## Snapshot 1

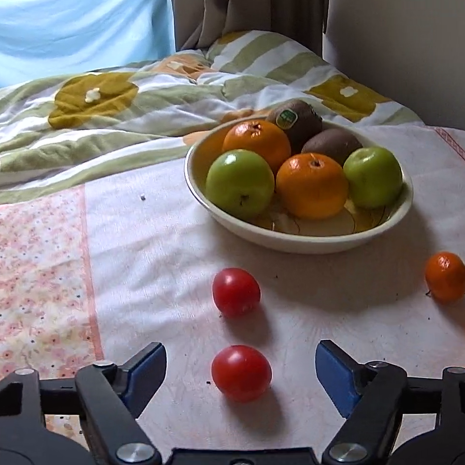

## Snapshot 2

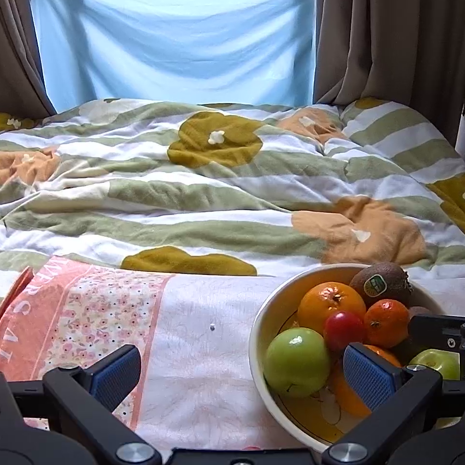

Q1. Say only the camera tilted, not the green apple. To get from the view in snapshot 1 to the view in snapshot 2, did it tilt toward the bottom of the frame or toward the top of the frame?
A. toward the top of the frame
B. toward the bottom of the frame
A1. A

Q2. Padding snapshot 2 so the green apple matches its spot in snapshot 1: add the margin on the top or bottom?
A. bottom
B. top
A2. A

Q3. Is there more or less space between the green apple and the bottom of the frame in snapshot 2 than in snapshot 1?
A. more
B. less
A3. B

